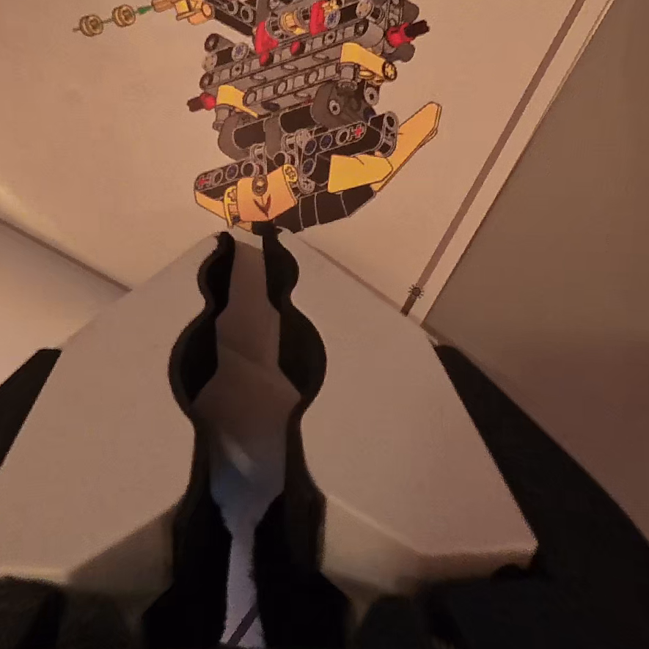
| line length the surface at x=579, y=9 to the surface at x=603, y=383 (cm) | 10.0 |
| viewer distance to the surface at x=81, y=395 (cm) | 8.3 |
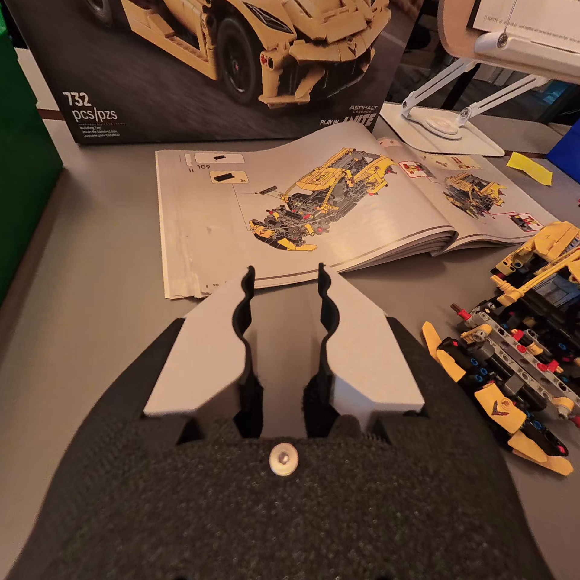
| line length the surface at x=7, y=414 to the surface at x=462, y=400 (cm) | 20.7 |
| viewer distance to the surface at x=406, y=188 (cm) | 24.5 |
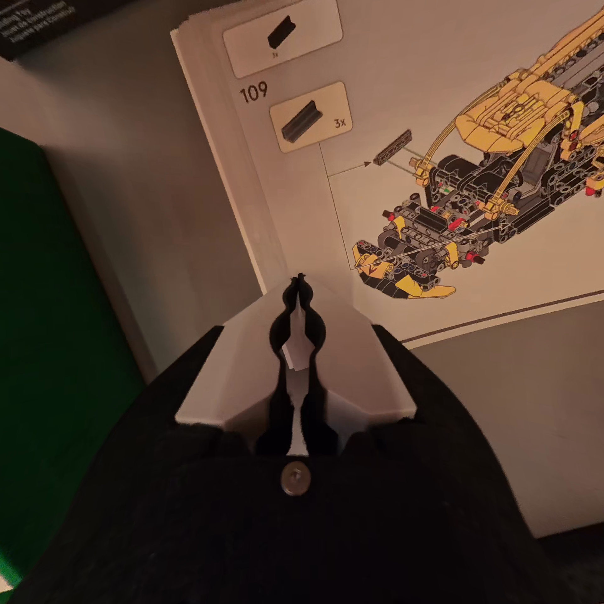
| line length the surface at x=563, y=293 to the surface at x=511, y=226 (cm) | 5.4 |
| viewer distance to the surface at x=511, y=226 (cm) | 14.9 |
